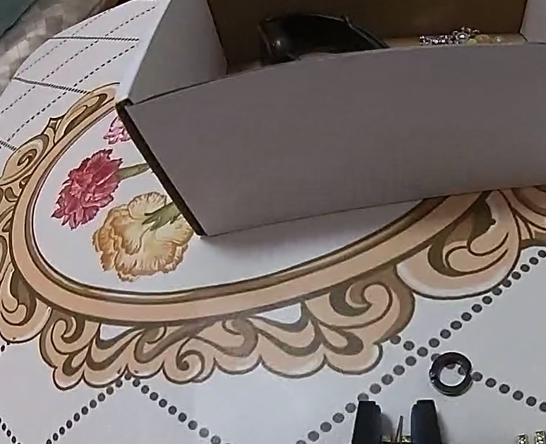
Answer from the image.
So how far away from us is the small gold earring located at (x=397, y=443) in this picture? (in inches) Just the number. 4.3
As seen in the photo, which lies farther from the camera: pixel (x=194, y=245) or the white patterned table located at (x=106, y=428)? pixel (x=194, y=245)
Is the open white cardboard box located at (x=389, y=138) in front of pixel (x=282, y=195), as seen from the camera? yes
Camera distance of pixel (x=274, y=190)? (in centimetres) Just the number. 14.9
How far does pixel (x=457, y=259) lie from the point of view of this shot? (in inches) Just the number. 5.5
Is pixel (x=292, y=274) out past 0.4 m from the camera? no
